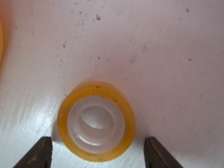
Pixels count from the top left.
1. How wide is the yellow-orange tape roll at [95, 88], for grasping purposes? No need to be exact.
Approx. 5 cm.
